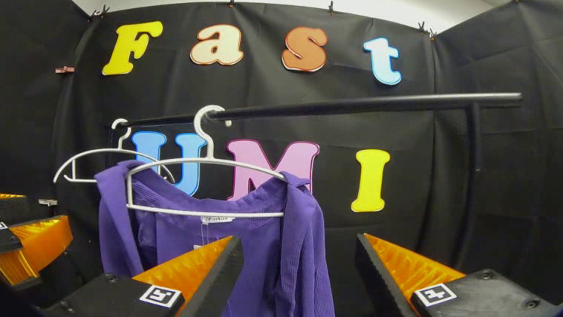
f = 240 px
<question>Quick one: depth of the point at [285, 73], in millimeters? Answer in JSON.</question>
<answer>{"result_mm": 918}</answer>
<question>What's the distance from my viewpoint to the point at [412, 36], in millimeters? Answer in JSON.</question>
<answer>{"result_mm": 1020}</answer>
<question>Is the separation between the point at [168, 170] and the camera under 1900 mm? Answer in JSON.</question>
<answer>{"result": true}</answer>
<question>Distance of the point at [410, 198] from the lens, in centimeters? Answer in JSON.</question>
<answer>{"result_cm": 93.2}</answer>
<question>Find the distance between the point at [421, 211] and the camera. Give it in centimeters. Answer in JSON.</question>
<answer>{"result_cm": 93.7}</answer>
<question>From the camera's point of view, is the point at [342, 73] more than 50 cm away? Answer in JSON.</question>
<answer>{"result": true}</answer>
